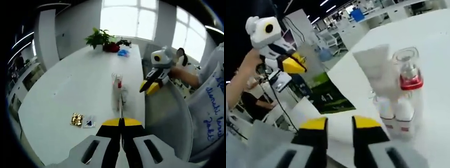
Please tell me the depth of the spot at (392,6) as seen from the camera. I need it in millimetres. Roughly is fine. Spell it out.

Two thousand one hundred seventy-two millimetres

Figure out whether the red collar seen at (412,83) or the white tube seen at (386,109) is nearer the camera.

The red collar

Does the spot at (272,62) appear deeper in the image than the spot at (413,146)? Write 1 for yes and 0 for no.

1

